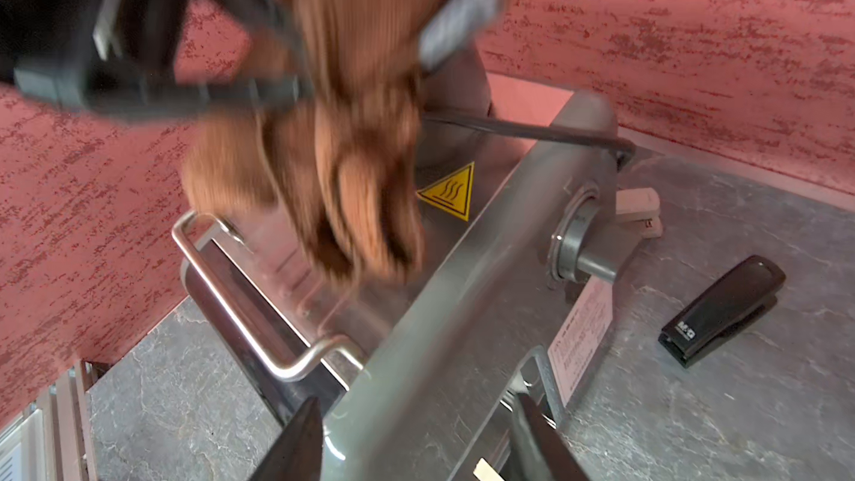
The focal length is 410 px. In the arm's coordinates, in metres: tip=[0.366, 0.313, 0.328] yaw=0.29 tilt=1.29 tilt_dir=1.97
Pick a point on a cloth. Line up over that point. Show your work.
Cloth: at (364, 119)
Going straight down, the gripper lands: below the picture
Offset right in the picture ≈ -0.007 m
Offset up in the picture ≈ 0.084 m
Picture right, in the arm's axes = (cos(yaw), sin(yaw)) = (cos(0.29), sin(0.29)) = (0.958, 0.286)
Picture up, in the arm's axes = (-sin(yaw), cos(yaw)) = (-0.286, 0.958)
Move = offset right × picture right + offset up × picture up = -0.007 × (0.958, 0.286) + 0.084 × (-0.286, 0.958) = (-0.031, 0.078) m
Goal = tip + move = (0.366, 0.313) + (-0.031, 0.078) = (0.335, 0.391) m
Length of the move = √((-0.031)² + 0.078²) = 0.084 m
Lined up before the move (within 0.02 m)? 0.084 ≥ 0.02, so no
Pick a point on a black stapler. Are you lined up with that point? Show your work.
Black stapler: at (723, 309)
Going straight down, the gripper lands: below the picture
Offset right in the picture ≈ 0.173 m
Offset up in the picture ≈ 0.145 m
Picture right, in the arm's axes = (cos(yaw), sin(yaw)) = (cos(0.29), sin(0.29)) = (0.958, 0.286)
Picture up, in the arm's axes = (-sin(yaw), cos(yaw)) = (-0.286, 0.958)
Move = offset right × picture right + offset up × picture up = 0.173 × (0.958, 0.286) + 0.145 × (-0.286, 0.958) = (0.124, 0.188) m
Goal = tip + move = (0.366, 0.313) + (0.124, 0.188) = (0.490, 0.501) m
Length of the move = √(0.124² + 0.188²) = 0.225 m
Lined up (within 0.02 m)? 0.225 ≥ 0.02, so no
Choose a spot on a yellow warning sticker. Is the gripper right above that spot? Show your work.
Yellow warning sticker: at (446, 190)
Going straight down, the gripper lands: below the picture
Offset right in the picture ≈ 0.005 m
Offset up in the picture ≈ 0.105 m
Picture right, in the arm's axes = (cos(yaw), sin(yaw)) = (cos(0.29), sin(0.29)) = (0.958, 0.286)
Picture up, in the arm's axes = (-sin(yaw), cos(yaw)) = (-0.286, 0.958)
Move = offset right × picture right + offset up × picture up = 0.005 × (0.958, 0.286) + 0.105 × (-0.286, 0.958) = (-0.025, 0.102) m
Goal = tip + move = (0.366, 0.313) + (-0.025, 0.102) = (0.341, 0.415) m
Length of the move = √((-0.025)² + 0.102²) = 0.105 m
Lined up (within 0.02 m)? 0.105 ≥ 0.02, so no
